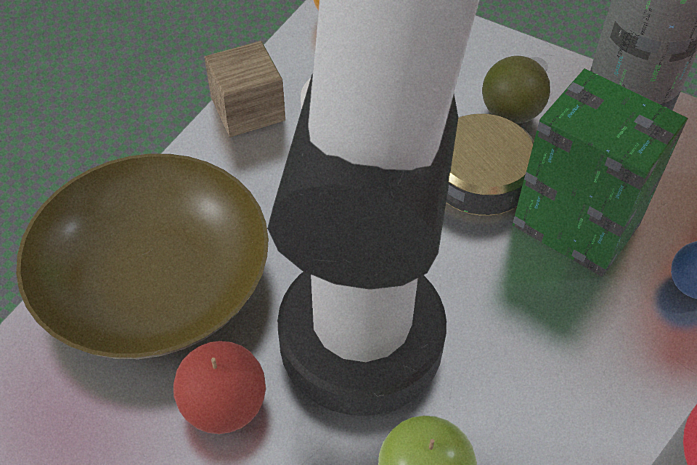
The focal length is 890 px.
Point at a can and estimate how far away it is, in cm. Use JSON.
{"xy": [488, 164], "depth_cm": 69.1}
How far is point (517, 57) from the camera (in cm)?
73.4
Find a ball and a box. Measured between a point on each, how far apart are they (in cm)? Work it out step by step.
Ball: pixel (516, 89), depth ≈ 72.1 cm
Box: pixel (595, 169), depth ≈ 60.0 cm
Gap across the image ≈ 8.0 cm
Depth gap = 72.1 − 60.0 = 12.1 cm
Total distance = √(gap across the image² + depth gap²) = √(8.0² + 12.1²) = 14.5 cm
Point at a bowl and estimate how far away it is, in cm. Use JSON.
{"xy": [142, 256], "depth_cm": 67.5}
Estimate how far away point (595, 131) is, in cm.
59.4
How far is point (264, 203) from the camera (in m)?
0.711
